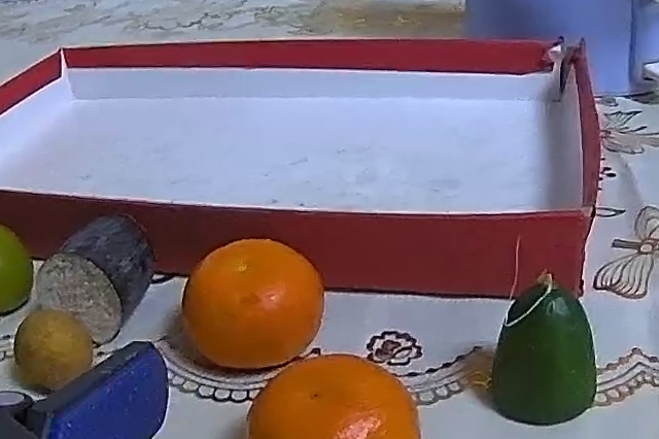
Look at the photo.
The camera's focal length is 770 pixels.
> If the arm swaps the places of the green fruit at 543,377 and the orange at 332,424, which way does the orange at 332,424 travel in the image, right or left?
right
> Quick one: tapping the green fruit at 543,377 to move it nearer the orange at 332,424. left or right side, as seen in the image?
right
